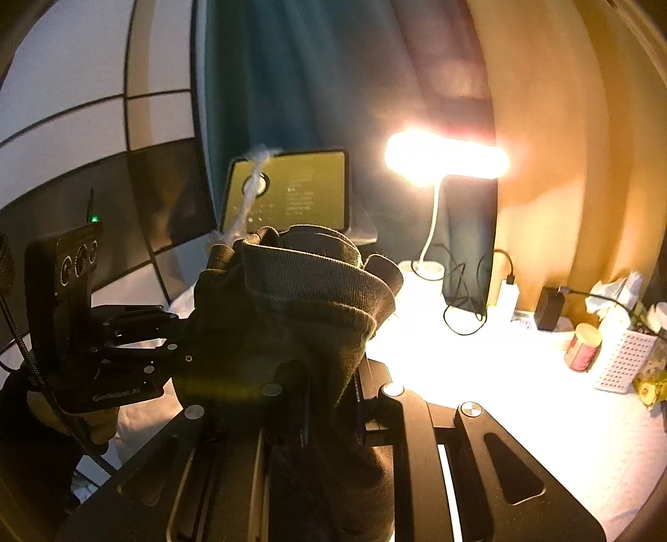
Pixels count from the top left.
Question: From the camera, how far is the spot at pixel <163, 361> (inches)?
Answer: 5.0 inches

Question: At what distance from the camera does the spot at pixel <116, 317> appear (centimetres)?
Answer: 15.6 centimetres

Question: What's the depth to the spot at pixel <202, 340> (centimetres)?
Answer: 14.0 centimetres

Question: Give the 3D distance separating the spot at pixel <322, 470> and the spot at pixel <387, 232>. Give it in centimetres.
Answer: 44.5 centimetres

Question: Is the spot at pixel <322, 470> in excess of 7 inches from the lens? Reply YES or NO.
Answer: NO

